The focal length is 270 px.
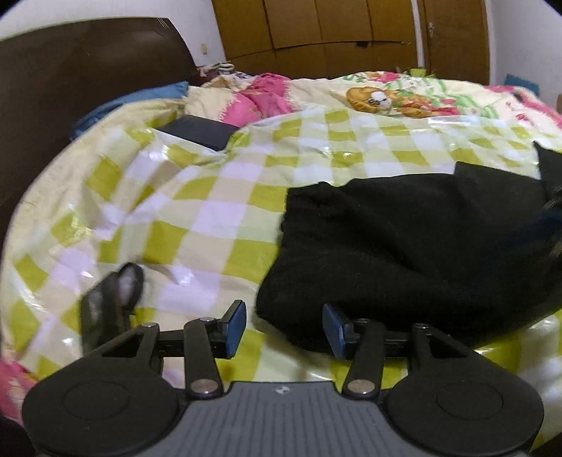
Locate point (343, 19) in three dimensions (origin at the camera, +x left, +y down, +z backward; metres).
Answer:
(-0.508, -1.738, -1.650)

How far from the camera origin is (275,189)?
0.361 meters

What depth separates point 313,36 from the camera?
1.791 metres

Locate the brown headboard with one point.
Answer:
(65,71)

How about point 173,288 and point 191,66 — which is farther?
point 191,66

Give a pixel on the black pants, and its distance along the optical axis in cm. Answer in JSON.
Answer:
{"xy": [405, 254], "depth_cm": 19.5}

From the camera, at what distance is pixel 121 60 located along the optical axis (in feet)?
2.201

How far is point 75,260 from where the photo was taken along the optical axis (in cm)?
29.1

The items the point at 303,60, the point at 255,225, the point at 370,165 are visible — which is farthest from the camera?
the point at 303,60

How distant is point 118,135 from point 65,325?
31.3 centimetres

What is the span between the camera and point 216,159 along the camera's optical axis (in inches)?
17.75

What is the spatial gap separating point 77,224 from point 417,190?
18.20 inches

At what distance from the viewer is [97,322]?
0.228 metres

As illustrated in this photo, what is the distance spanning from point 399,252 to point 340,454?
0.610ft

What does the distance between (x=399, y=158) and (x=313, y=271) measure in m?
0.306

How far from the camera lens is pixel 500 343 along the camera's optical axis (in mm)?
136

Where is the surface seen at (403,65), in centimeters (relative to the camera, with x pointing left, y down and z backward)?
(-106.1, -143.9, -183.0)

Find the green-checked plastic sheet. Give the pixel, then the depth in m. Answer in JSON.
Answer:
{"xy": [180, 211], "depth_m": 0.320}

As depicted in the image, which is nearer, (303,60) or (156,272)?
(156,272)

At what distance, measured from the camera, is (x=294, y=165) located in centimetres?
41.5
